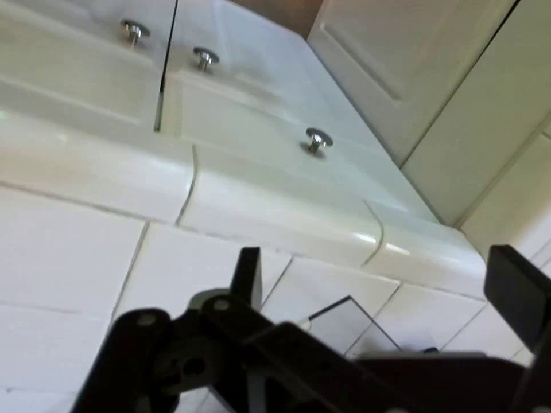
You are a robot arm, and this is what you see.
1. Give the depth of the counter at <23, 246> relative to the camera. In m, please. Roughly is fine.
Roughly 0.28 meters from the viewpoint.
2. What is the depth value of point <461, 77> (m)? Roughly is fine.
The camera is 0.46 meters from point <461, 77>.
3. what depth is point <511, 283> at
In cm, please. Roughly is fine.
Around 14 centimeters.
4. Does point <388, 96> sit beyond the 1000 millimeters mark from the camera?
no
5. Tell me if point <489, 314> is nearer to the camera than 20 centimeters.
no
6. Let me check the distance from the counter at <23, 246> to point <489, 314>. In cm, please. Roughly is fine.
Estimated: 40 centimeters.
